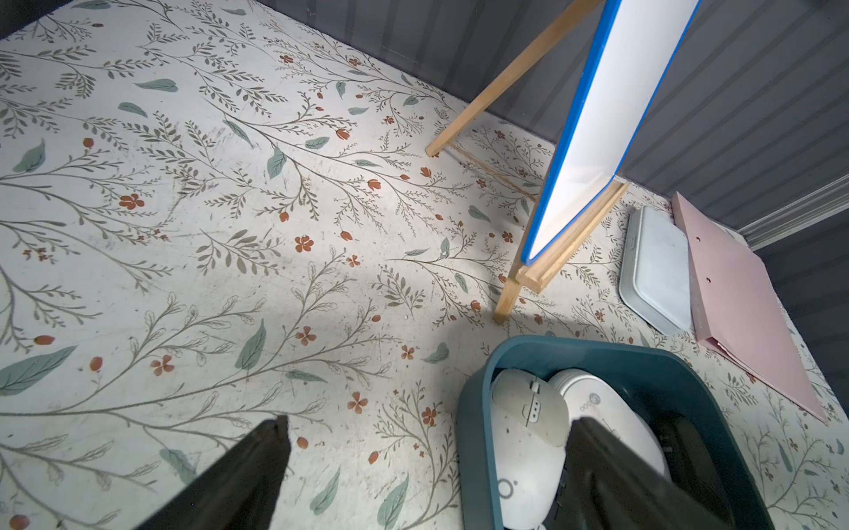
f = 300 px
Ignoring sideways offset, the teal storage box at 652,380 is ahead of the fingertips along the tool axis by 153 mm.
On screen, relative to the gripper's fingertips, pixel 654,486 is lower.
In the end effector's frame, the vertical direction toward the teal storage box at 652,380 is down.
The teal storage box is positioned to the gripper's right.
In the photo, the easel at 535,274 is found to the right of the gripper.
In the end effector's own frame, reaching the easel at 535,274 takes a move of 88 mm right, 24 mm down and 143 mm forward.
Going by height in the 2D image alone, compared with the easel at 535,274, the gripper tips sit lower.
